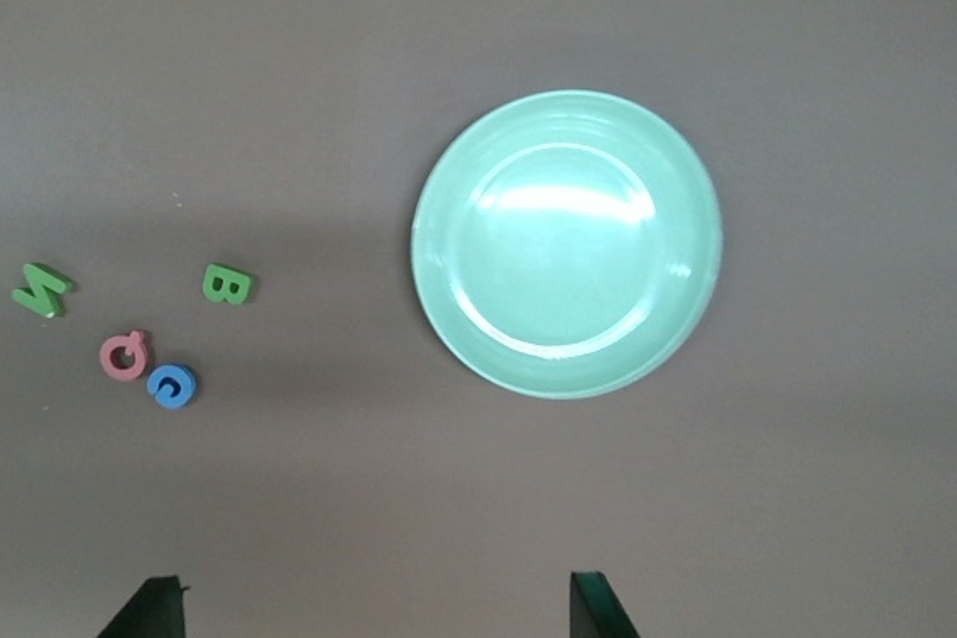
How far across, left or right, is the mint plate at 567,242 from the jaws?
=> I need to move sideways to line up with the mint plate at 567,242, and the move is 11.2 cm right.
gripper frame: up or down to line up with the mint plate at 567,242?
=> In the gripper frame, pointing straight at the mint plate at 567,242 requires the gripper to move up.
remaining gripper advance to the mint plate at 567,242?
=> In the gripper's forward direction, the gap from the tips to the mint plate at 567,242 measures 28.8 cm.
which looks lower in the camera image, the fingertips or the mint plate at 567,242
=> The fingertips are lower in the camera image.
